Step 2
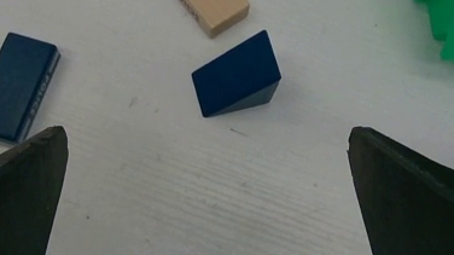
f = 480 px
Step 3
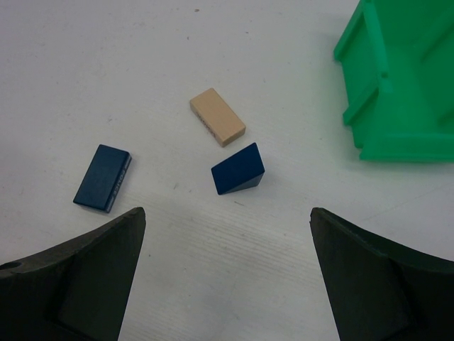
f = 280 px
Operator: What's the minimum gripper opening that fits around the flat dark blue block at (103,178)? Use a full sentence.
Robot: The flat dark blue block at (103,178) is approximately 3.2cm in width.
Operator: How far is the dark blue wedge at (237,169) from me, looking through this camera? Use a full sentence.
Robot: The picture puts the dark blue wedge at (237,169) at a depth of 25.1cm.
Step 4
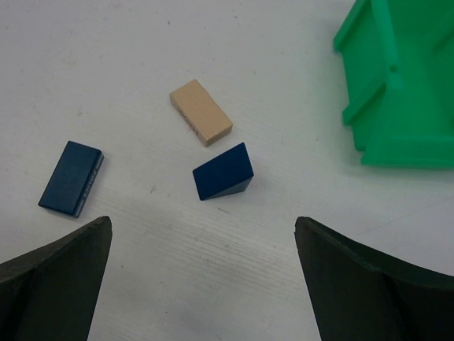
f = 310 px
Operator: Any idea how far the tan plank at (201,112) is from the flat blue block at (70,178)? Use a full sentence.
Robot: The 3D distance between the tan plank at (201,112) and the flat blue block at (70,178) comes to 12.2cm.
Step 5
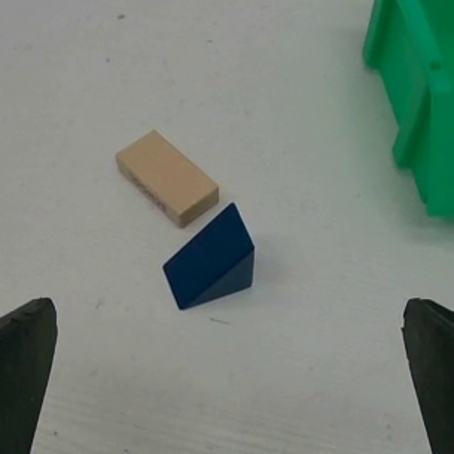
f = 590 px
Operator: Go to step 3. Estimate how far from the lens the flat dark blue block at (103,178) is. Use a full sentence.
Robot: The distance from the camera to the flat dark blue block at (103,178) is 24.9cm.
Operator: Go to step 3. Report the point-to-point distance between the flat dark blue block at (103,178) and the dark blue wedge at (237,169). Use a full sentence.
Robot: The segment joining the flat dark blue block at (103,178) and the dark blue wedge at (237,169) has a length of 12.1cm.
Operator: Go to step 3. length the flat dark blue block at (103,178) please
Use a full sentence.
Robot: In the real world, the longest dimension of the flat dark blue block at (103,178) is about 5.7cm.
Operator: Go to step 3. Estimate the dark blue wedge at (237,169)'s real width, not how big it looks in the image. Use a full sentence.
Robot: The dark blue wedge at (237,169) is roughly 3.3cm across.
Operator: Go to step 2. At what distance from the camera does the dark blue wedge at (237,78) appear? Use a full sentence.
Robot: Judging by eye, the dark blue wedge at (237,78) is 25.6cm from the camera.
